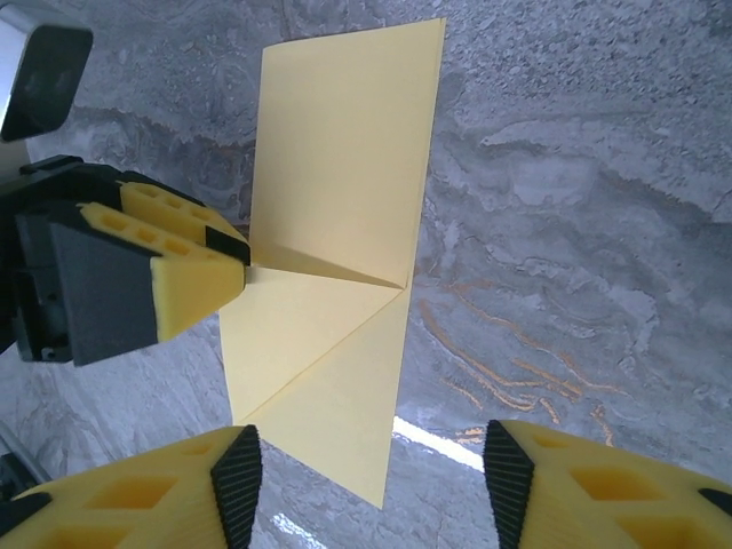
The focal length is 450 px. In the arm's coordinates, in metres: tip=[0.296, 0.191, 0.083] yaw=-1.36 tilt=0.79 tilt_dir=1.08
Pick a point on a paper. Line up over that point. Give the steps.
Paper: at (313, 331)
Where the gripper would land: (501, 384)
Gap right in the picture: about -0.086 m
Gap up in the picture: about 0.014 m
Picture right, in the arm's axes = (cos(yaw), sin(yaw)) = (cos(-1.36), sin(-1.36)) = (0.209, -0.978)
Picture up, in the arm's axes = (-sin(yaw), cos(yaw)) = (0.978, 0.209)
Move = gap right * picture right + gap up * picture up = -0.086 * (0.209, -0.978) + 0.014 * (0.978, 0.209) = (-0.004, 0.087) m
Goal = tip + move = (0.296, 0.191) + (-0.004, 0.087) = (0.292, 0.278) m
Length of the move = sqrt((-0.004)^2 + 0.087^2) = 0.087 m
Already lined up (within 0.02 m)? 0.087 >= 0.02, so no
